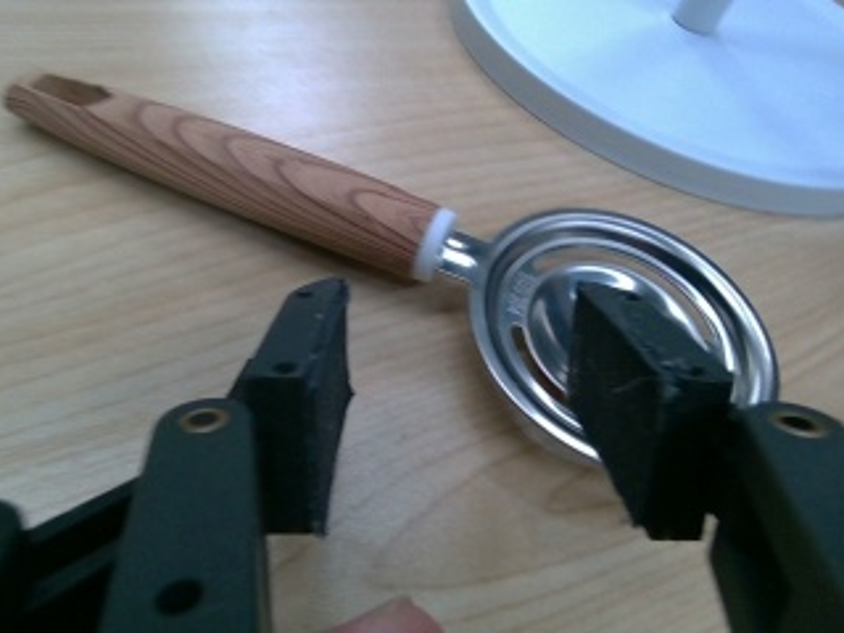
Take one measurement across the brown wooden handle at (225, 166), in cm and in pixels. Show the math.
Physical span: about 1.9 cm
Edges: (211, 205), (239, 130)
Span in pixels = sqrt((239 - 211)^2 + (205 - 130)^2) = 80 px
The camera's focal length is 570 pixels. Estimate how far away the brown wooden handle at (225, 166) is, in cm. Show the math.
Depth = focal length * physical span / span in pixels = 570 * 1.9 / 80 = 13.5 cm
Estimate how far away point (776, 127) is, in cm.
20.5
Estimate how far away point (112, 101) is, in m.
0.144
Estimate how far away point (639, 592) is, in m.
0.111
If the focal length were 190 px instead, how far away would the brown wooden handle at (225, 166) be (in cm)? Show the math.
Depth = focal length * physical span / span in pixels = 190 * 1.9 / 80 = 4.5 cm
